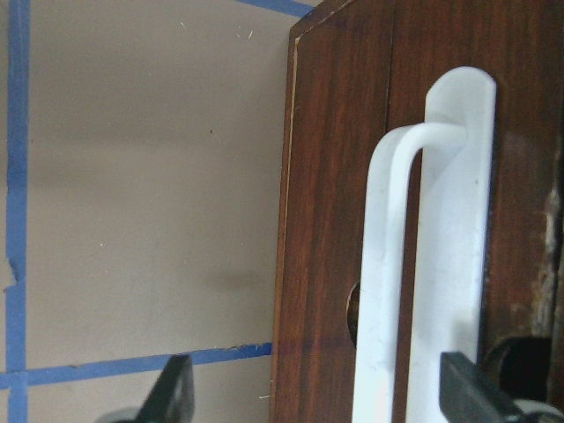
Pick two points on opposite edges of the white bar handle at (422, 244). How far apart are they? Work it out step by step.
True size: about 3.9 cm
Endpoints: (363, 241), (483, 249)
Size in pixels = sqrt((483 - 363)^2 + (249 - 241)^2) = 120 px
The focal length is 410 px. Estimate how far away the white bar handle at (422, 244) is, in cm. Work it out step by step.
Depth = focal length * true size / size in pixels = 410 * 3.9 / 120 = 13.3 cm
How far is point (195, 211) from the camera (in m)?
0.269
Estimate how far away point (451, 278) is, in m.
0.139
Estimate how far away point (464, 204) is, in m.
0.135
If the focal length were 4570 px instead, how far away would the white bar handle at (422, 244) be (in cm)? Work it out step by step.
Depth = focal length * true size / size in pixels = 4570 * 3.9 / 120 = 148.5 cm
